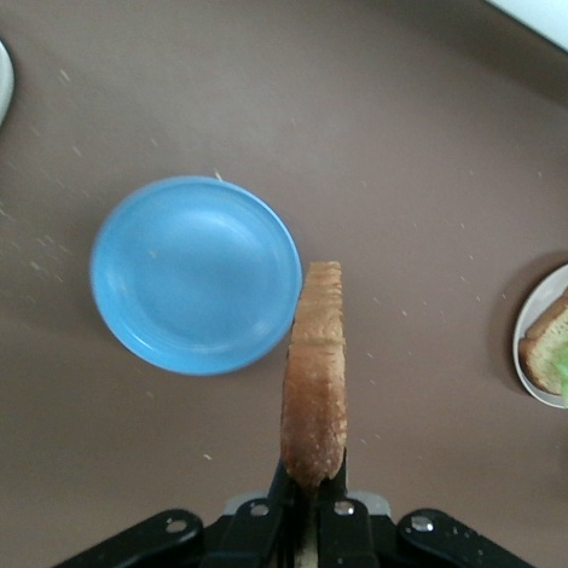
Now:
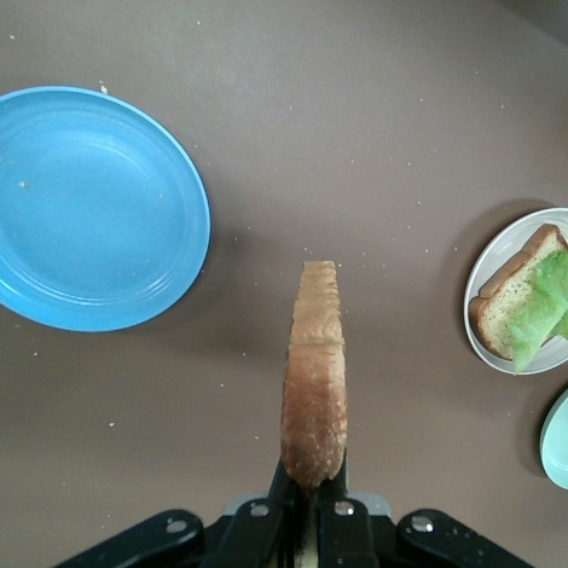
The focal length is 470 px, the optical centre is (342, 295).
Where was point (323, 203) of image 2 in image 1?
[390, 261]
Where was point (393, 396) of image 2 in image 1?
[451, 430]
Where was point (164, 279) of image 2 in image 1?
[260, 329]
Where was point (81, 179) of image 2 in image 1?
[197, 248]
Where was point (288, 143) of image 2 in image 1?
[361, 212]
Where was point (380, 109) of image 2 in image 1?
[437, 181]
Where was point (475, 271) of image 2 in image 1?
[522, 315]
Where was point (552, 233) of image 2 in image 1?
out of view
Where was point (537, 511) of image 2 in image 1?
out of view
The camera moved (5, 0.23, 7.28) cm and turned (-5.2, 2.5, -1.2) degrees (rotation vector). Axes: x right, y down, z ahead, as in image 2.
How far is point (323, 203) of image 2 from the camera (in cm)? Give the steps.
Match in image 1: (390, 261)
Lens distortion: small
Corrected for the turn = (390, 261) rotated by (5.2, -2.5, 1.2) degrees = (371, 219)
Disparity in x = 371 - 323 = 48 px
Pixels from centre = 371 - 342 = 29 px
Depth = (focal length * move right - pixels from centre * move ahead) / disparity = (470 * 5 - 29 * 7.28) / 48 = (2350 - 211.12) / 48 = 2138.88 / 48 = 44.6 cm
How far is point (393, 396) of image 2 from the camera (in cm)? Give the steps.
Match in image 1: (451, 430)
Lens distortion: small
Corrected for the turn = (451, 430) rotated by (5.2, -2.5, 1.2) degrees = (425, 386)
Disparity in x = 425 - 393 = 32 px
Pixels from centre = 425 - 342 = 83 px
Depth = (focal length * move right - pixels from centre * move ahead) / disparity = (470 * 5 - 83 * 7.28) / 32 = (2350 - 604.24) / 32 = 1745.76 / 32 = 54.6 cm
